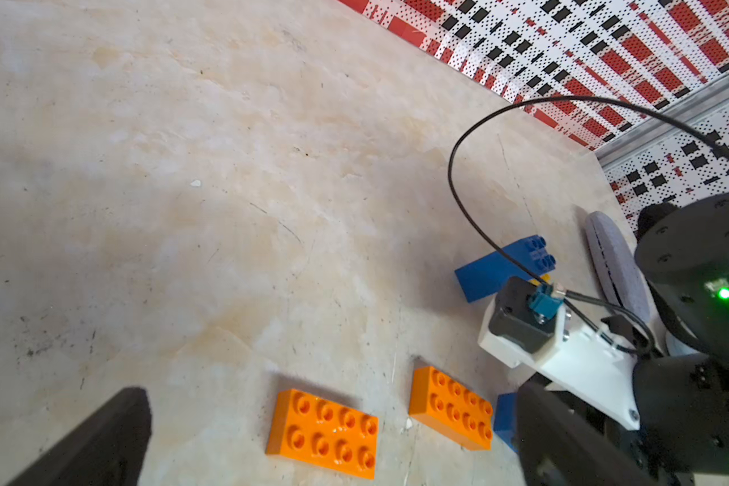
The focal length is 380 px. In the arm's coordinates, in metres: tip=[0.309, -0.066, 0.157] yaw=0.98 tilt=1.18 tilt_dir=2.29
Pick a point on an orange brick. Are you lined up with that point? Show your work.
Orange brick: pixel (321, 433)
Spot straight below the gripper: (178, 450)
Error right in the picture ≈ 0.072 m
Error up in the picture ≈ 0.009 m
Picture right, in the arm's axes = (cos(yaw), sin(yaw)) = (cos(0.98), sin(0.98)) = (0.557, 0.830)
Picture up, in the arm's axes = (-sin(yaw), cos(yaw)) = (-0.830, 0.557)
Move = error right · picture right + error up · picture up = 0.072 · (0.557, 0.830) + 0.009 · (-0.830, 0.557) = (0.033, 0.065) m
Goal = tip + move = (0.309, -0.066) + (0.033, 0.065) = (0.342, -0.001) m
Length of the move = √(0.033² + 0.065²) = 0.073 m
Lined up (within 0.02 m)? 0.073 ≥ 0.02, so no
